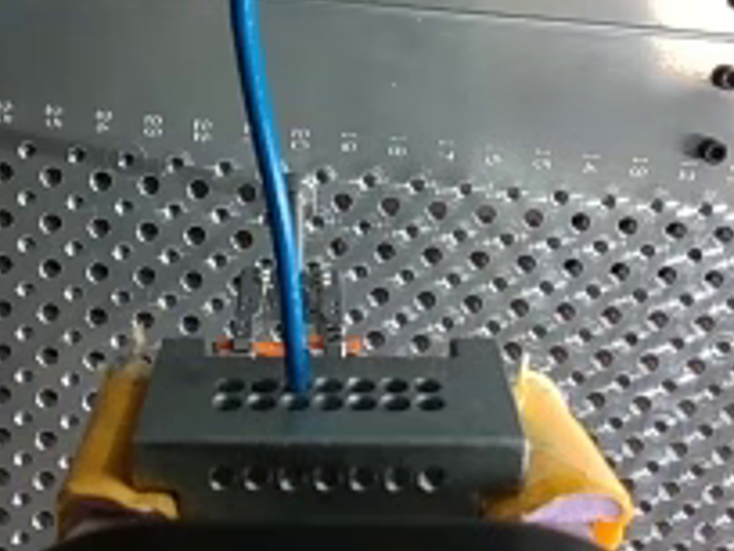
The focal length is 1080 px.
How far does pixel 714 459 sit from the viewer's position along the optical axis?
0.50 m

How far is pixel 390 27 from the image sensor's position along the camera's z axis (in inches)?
16.80

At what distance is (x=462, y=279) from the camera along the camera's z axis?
463mm

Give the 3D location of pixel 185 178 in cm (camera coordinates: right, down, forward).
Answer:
(-7.5, -4.0, 44.2)

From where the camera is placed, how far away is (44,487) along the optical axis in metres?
0.48

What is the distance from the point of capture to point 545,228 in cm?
45.8

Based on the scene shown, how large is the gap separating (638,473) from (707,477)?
0.03 m

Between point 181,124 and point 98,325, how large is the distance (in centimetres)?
9.6

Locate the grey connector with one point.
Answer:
(329,419)

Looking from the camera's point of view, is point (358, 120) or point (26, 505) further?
point (26, 505)

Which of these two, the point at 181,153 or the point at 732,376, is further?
the point at 732,376

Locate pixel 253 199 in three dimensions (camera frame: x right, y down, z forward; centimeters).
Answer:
(-4.7, -3.1, 44.7)

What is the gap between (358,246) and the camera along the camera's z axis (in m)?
0.46

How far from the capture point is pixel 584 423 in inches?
19.30

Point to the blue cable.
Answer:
(250, 59)

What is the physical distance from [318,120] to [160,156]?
2.62 inches

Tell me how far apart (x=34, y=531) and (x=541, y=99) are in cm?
29.5

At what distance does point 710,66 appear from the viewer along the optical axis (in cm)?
43.9

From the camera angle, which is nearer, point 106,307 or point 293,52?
point 293,52
